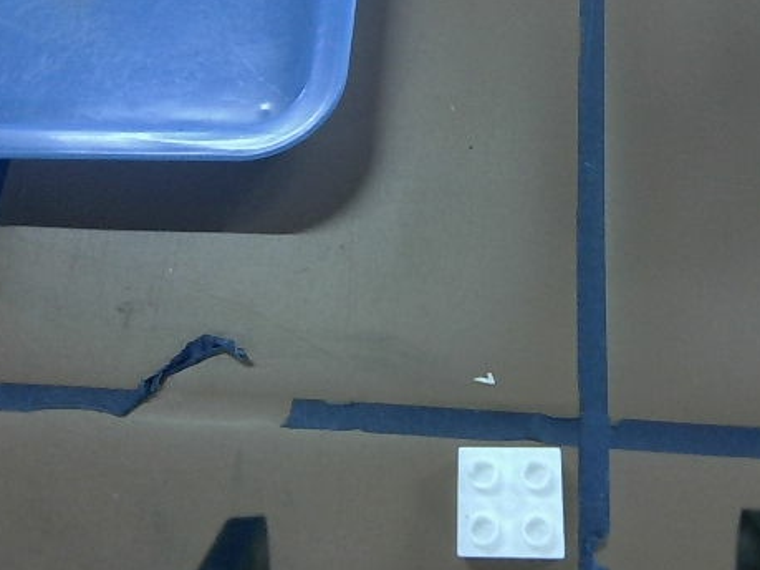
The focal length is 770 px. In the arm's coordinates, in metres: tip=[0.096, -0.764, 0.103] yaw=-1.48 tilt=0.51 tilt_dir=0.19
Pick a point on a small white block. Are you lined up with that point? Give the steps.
Small white block: pixel (510, 487)
Where the gripper would land: (499, 545)
Gap right in the image ≈ 0.004 m
Gap up in the image ≈ 0.017 m
Image right, in the arm's axes = (cos(yaw), sin(yaw)) = (cos(-1.48), sin(-1.48)) = (0.091, -0.996)
Image up, in the arm's axes = (-sin(yaw), cos(yaw)) = (0.996, 0.091)
Move = gap right * image right + gap up * image up = 0.004 * (0.091, -0.996) + 0.017 * (0.996, 0.091) = (0.017, -0.002) m
Goal = tip + move = (0.096, -0.764) + (0.017, -0.002) = (0.113, -0.766) m
Distance to move = sqrt(0.017^2 + (-0.002)^2) = 0.017 m
Lined up (within 0.02 m)? 0.017 < 0.02, so yes
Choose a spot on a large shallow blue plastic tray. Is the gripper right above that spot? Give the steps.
Large shallow blue plastic tray: pixel (113, 7)
Where the gripper would land: (499, 545)
Gap right in the image ≈ -0.157 m
Gap up in the image ≈ 0.223 m
Image right, in the arm's axes = (cos(yaw), sin(yaw)) = (cos(-1.48), sin(-1.48)) = (0.091, -0.996)
Image up, in the arm's axes = (-sin(yaw), cos(yaw)) = (0.996, 0.091)
Move = gap right * image right + gap up * image up = -0.157 * (0.091, -0.996) + 0.223 * (0.996, 0.091) = (0.208, 0.177) m
Goal = tip + move = (0.096, -0.764) + (0.208, 0.177) = (0.304, -0.587) m
Distance to move = sqrt(0.208^2 + 0.177^2) = 0.273 m
Lined up (within 0.02 m)? 0.273 >= 0.02, so no
